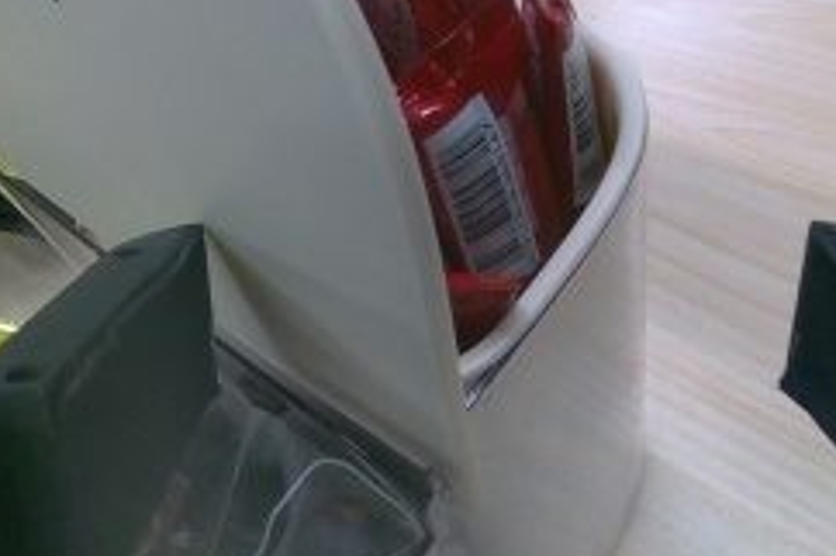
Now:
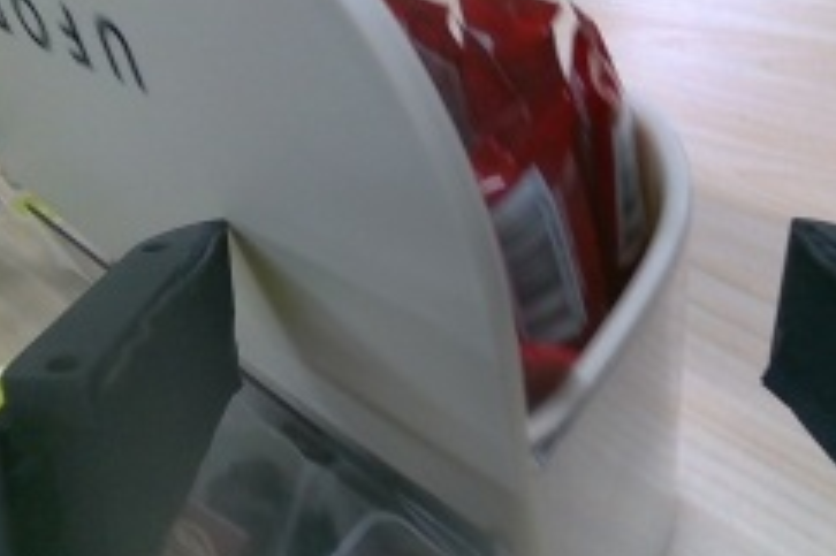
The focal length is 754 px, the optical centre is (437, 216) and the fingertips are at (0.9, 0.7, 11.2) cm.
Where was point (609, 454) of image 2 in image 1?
[558, 397]
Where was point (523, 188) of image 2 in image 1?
[468, 115]
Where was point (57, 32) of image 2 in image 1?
out of view
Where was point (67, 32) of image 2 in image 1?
out of view
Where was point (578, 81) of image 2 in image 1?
[529, 6]
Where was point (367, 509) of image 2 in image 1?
[316, 456]
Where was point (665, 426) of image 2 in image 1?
[624, 379]
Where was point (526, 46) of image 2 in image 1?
out of view
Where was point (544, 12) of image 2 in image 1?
out of view
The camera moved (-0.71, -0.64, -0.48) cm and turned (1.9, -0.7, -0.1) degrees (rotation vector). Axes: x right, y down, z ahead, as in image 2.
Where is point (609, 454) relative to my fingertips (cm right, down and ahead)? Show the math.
In image 1: (558, 397)
Lens distortion: small
Corrected for the turn = (558, 397) rotated by (-1.9, 0.7, 0.1) degrees = (568, 424)
Disparity in x = 568 - 609 = -41 px
Pixels from centre = 568 - 437 = 131 px
Depth = (focal length × move right - pixels from centre × move ahead) / disparity = (754 × (-0.71) - 131 × (-0.48)) / (-41) = (-535.34 - (-62.88)) / (-41) = -472.46 / (-41) = 11.5 cm
Right of the camera = (x - centre x) × depth / focal length = (609 - 437) × 11.5 / 754 = 2.6 cm
Down from the camera = (y - centre y) × depth / focal length = (454 - 216) × 11.5 / 754 = 3.6 cm
From the fingertips = (right, down, depth) - fingertips = (2.6, 3.6, 11.5) - (0.9, 0.7, 11.2) = (1.7, 2.9, 0.3) cm
Between the fingers? no
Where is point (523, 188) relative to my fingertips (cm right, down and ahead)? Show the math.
In image 1: (468, 115)
Lens distortion: small
Corrected for the turn = (468, 115) rotated by (-1.9, 0.7, 0.1) degrees = (477, 140)
Disparity in y = 140 - 188 = -48 px
Pixels from centre = 140 - 216 = -76 px
Depth = (focal length × move down - pixels from centre × move ahead) / disparity = (754 × (-0.64) - (-76) × (-0.48)) / (-48) = (-482.56 - 36.48) / (-48) = -519.04 / (-48) = 10.8 cm
Right of the camera = (x - centre x) × depth / focal length = (523 - 437) × 10.8 / 754 = 1.2 cm
Down from the camera = (y - centre y) × depth / focal length = (188 - 216) × 10.8 / 754 = -0.4 cm
From the fingertips = (right, down, depth) - fingertips = (1.2, -0.4, 10.8) - (0.9, 0.7, 11.2) = (0.3, -1.1, -0.4) cm
Between the fingers? maybe
